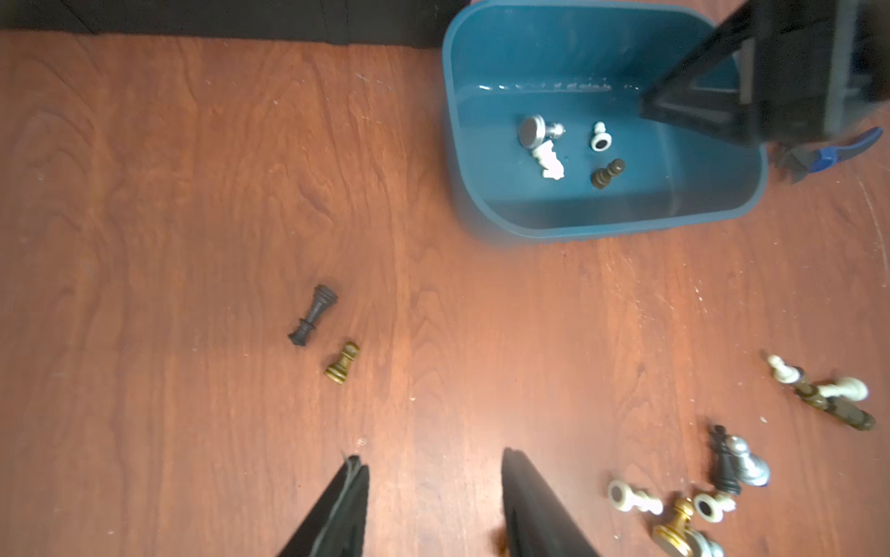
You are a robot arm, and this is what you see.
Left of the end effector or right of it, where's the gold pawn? To center on the gold pawn, the arm must translate left.
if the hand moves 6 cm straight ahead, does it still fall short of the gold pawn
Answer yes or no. yes
